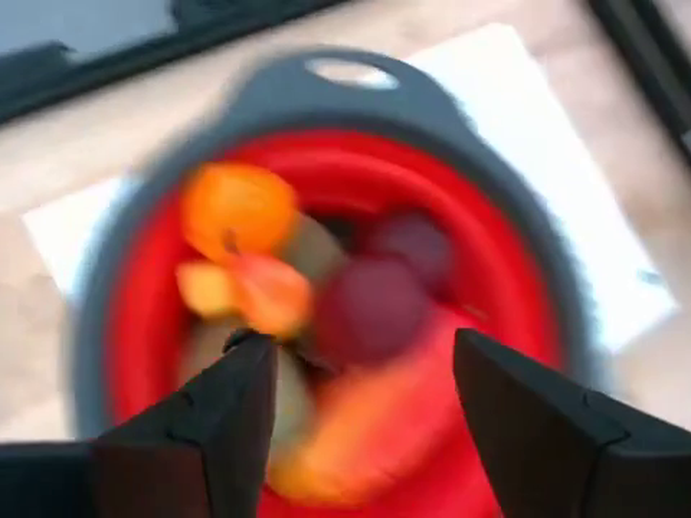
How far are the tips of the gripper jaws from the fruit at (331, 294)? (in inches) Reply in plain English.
It's 2.7in.

